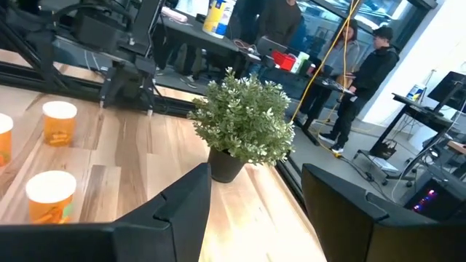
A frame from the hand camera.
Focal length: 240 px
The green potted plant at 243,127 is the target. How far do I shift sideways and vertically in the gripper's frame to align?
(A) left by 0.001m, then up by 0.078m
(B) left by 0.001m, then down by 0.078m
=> (B)
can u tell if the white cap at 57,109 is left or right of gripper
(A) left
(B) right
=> (A)
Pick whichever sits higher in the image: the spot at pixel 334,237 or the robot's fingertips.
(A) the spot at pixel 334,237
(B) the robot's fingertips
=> (B)
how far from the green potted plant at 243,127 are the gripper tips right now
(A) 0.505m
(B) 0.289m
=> (B)
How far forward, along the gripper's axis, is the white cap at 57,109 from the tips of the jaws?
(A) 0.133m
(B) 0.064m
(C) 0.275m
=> (C)
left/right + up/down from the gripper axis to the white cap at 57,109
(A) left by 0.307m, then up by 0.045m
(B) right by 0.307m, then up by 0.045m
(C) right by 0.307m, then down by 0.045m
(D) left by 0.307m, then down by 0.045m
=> (D)
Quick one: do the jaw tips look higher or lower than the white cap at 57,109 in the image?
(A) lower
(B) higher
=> (A)
